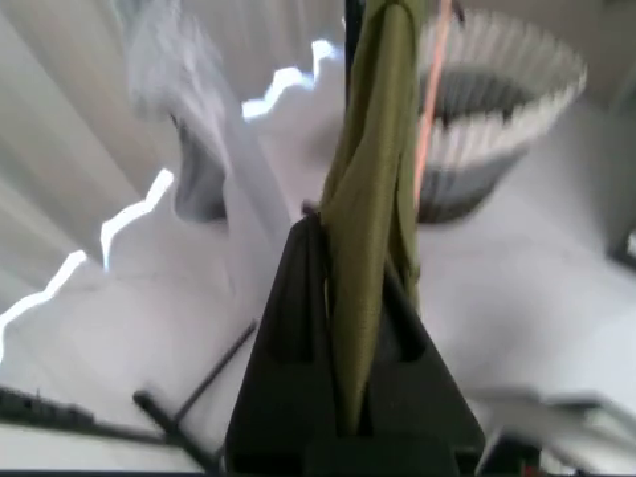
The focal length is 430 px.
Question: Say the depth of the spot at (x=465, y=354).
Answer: 44.5 inches

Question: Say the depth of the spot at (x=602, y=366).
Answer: 43.1 inches

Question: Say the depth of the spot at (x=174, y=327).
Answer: 47.7 inches

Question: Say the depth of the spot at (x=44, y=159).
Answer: 42.0 inches

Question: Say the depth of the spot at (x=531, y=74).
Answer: 43.5 inches

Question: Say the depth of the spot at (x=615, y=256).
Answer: 48.0 inches

